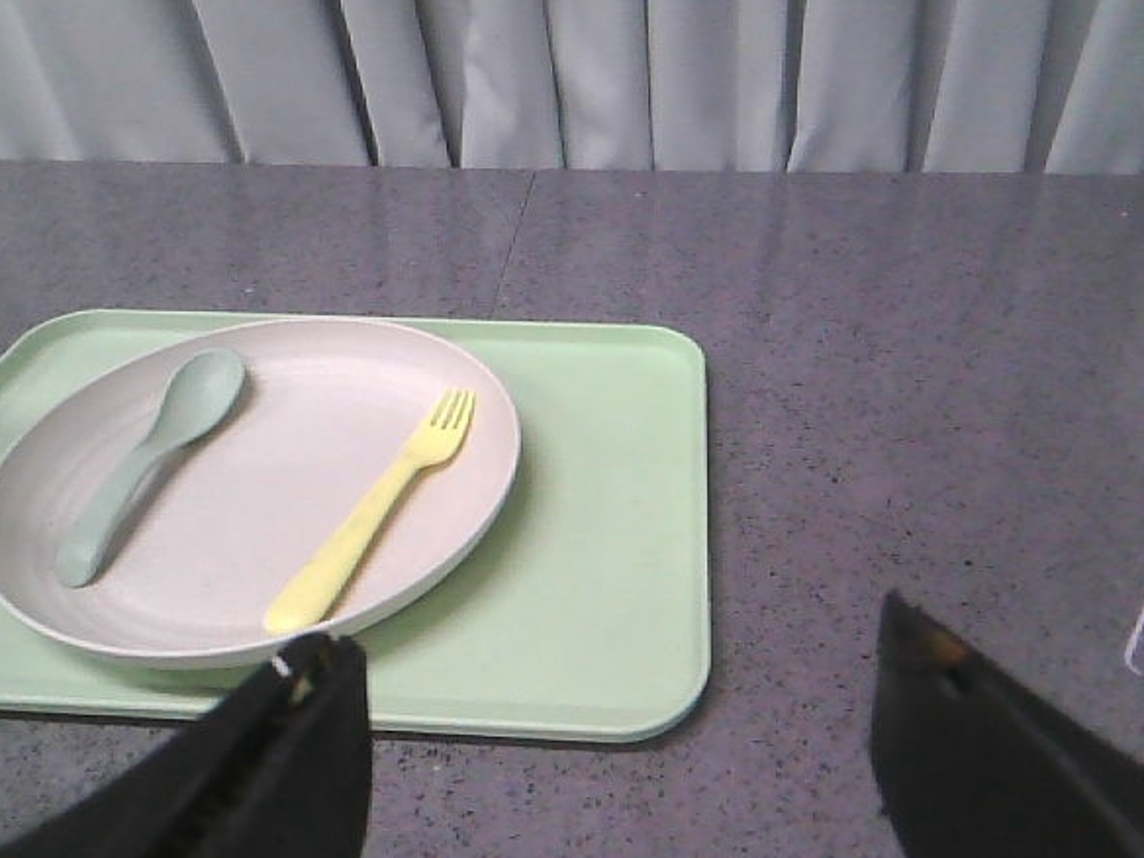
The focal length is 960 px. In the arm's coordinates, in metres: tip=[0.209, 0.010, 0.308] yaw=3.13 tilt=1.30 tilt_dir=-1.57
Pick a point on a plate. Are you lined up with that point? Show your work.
Plate: at (234, 520)
Going straight down, the gripper lands: below the image
Gap right in the image ~ -0.176 m
Gap up in the image ~ 0.248 m
Image right, in the arm's axes = (cos(yaw), sin(yaw)) = (cos(3.13), sin(3.13)) = (-1.000, 0.012)
Image up, in the arm's axes = (-sin(yaw), cos(yaw)) = (-0.012, -1.000)
Move = gap right * image right + gap up * image up = -0.176 * (-1.000, 0.012) + 0.248 * (-0.012, -1.000) = (0.173, -0.250) m
New position = tip + move = (0.209, 0.010) + (0.173, -0.250) = (0.382, -0.240) m
Distance to move = sqrt(0.173**2 + (-0.250)**2) = 0.304 m
Lined up (within 0.02 m)? 0.304 >= 0.02, so no
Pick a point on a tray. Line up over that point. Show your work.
Tray: at (569, 633)
Going straight down, the gripper lands: below the image
Gap right in the image ~ -0.026 m
Gap up in the image ~ 0.183 m
Image right, in the arm's axes = (cos(yaw), sin(yaw)) = (cos(3.13), sin(3.13)) = (-1.000, 0.012)
Image up, in the arm's axes = (-sin(yaw), cos(yaw)) = (-0.012, -1.000)
Move = gap right * image right + gap up * image up = -0.026 * (-1.000, 0.012) + 0.183 * (-0.012, -1.000) = (0.024, -0.183) m
New position = tip + move = (0.209, 0.010) + (0.024, -0.183) = (0.233, -0.173) m
Distance to move = sqrt(0.024**2 + (-0.183)**2) = 0.185 m
Lined up already (within 0.02 m)? 0.185 >= 0.02, so no
